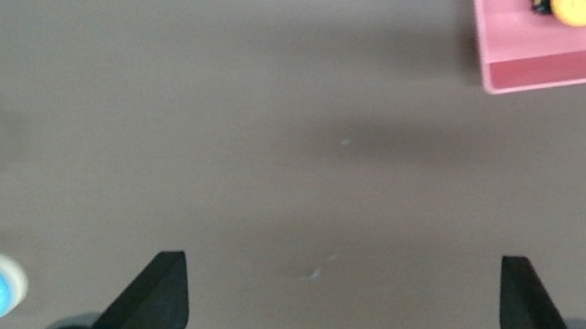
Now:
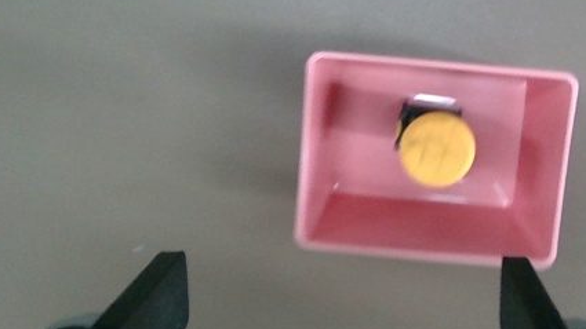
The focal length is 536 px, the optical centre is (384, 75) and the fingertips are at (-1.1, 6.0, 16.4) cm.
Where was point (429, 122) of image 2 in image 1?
out of view
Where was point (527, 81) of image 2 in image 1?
out of view
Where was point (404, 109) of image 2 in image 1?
out of view
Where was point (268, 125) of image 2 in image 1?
[429, 22]
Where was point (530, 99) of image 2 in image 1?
out of view
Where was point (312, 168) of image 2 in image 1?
[486, 36]
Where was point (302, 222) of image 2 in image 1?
[488, 77]
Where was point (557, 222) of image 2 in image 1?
out of view
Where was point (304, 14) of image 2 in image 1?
out of view
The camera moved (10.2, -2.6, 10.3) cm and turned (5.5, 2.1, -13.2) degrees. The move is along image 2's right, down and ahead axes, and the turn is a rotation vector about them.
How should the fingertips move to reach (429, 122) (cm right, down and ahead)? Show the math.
Same point in image 1: out of view, so can't triangulate
Estimated depth ~ 27.5 cm
Right of the camera = (x - centre x) * depth / focal length = (429 - 384) * 27.5 / 536 = 2.3 cm
Down from the camera = (y - centre y) * depth / focal length = (122 - 75) * 27.5 / 536 = 2.4 cm
Offset = (right, down, depth) - fingertips = (2.3, 2.4, 27.5) - (-1.1, 6.0, 16.4) = (3.4, -3.6, 11.1) cm
Between the fingers? no
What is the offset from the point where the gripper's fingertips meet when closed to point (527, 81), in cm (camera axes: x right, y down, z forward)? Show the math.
Same point in image 1: out of view, so can't triangulate
Estimated depth ~ 34.6 cm
Right of the camera = (x - centre x) * depth / focal length = (527 - 384) * 34.6 / 536 = 9.2 cm
Down from the camera = (y - centre y) * depth / focal length = (81 - 75) * 34.6 / 536 = 0.4 cm
Offset = (right, down, depth) - fingertips = (9.2, 0.4, 34.6) - (-1.1, 6.0, 16.4) = (10.3, -5.6, 18.2) cm
Between the fingers? no
